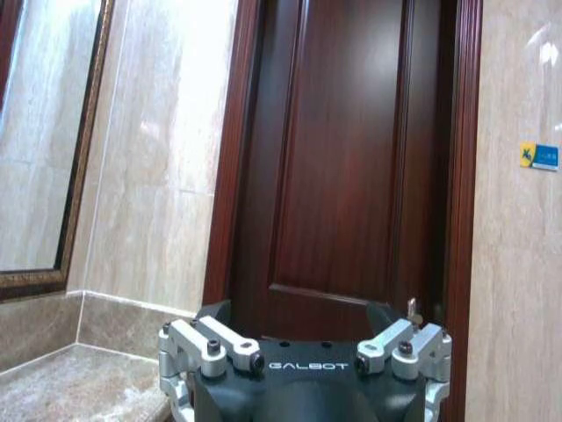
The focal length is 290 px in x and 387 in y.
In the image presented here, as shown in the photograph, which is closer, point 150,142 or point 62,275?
point 62,275

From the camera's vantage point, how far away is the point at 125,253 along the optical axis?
2.895 feet

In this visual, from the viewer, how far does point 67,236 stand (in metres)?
0.778

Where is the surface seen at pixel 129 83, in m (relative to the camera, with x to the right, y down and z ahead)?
(-0.515, -0.316, 0.928)

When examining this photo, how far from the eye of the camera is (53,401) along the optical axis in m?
0.573

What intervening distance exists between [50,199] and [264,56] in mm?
748

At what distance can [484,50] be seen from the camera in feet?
3.141

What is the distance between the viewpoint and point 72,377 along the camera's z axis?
662mm

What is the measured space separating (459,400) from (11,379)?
111.5 centimetres

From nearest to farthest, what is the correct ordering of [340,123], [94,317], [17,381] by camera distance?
[17,381]
[94,317]
[340,123]

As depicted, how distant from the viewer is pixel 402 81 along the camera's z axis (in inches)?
41.34

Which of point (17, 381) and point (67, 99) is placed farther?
point (67, 99)

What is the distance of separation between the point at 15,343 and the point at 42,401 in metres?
0.167

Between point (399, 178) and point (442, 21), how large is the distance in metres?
0.478

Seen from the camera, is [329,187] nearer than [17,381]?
No

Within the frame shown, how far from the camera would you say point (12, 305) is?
63.8 centimetres

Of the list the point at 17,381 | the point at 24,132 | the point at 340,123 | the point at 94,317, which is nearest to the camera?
the point at 17,381

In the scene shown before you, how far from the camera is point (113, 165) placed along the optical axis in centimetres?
90.6

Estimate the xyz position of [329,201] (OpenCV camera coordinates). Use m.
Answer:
(0.150, -0.029, 0.999)

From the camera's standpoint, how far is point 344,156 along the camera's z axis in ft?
3.340

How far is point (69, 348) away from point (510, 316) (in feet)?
4.219

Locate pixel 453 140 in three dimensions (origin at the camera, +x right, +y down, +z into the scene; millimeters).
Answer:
(541, -177, 925)

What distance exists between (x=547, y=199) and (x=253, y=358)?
3.761ft
